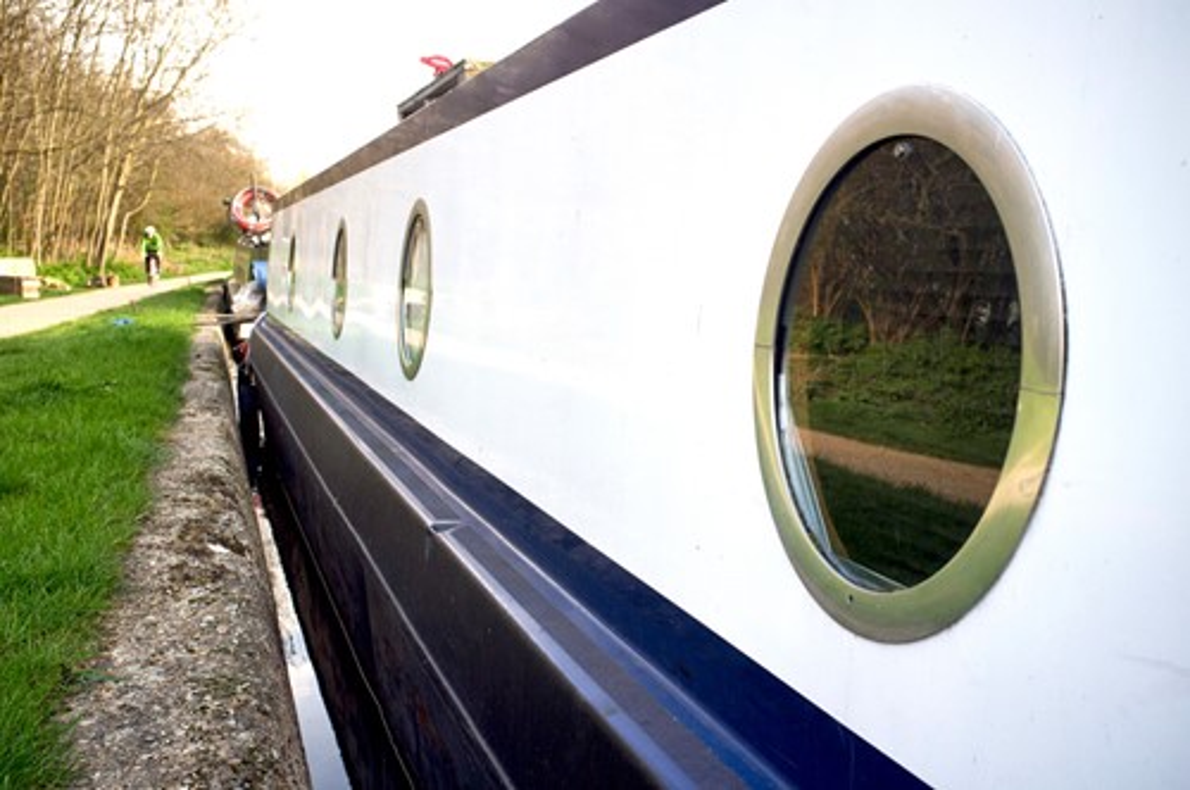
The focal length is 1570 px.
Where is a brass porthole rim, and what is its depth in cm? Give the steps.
Location: (1034, 396)
Endpoints: (910, 638), (948, 91)
Span in pixels = sqrt((948 - 910)^2 + (638 - 91)^2) = 548 px
Physical span: about 43.0 cm
Distance from the camera = focal length * physical span / span in pixels = 1570 * 43.0 / 548 = 123.2 cm
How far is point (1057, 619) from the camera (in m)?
1.159
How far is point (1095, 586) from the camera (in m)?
1.130
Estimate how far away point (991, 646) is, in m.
1.216
